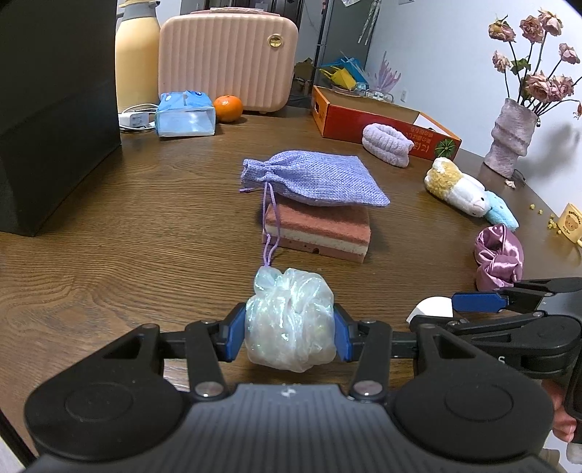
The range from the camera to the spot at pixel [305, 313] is 13 centimeters.
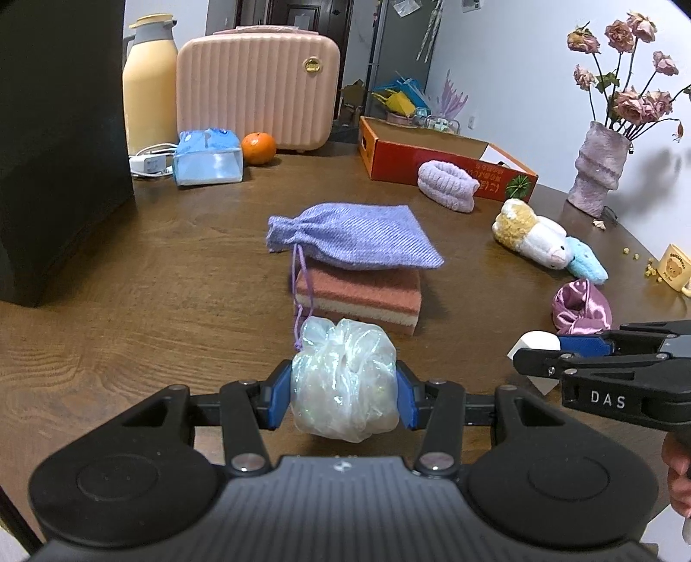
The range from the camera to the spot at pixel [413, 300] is 25 centimeters.
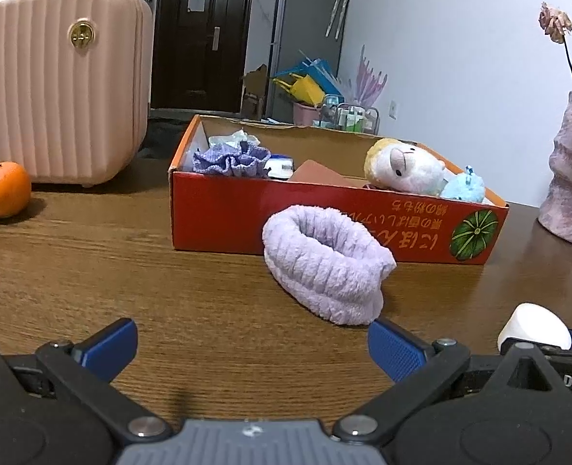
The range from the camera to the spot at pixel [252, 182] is 27 centimeters.
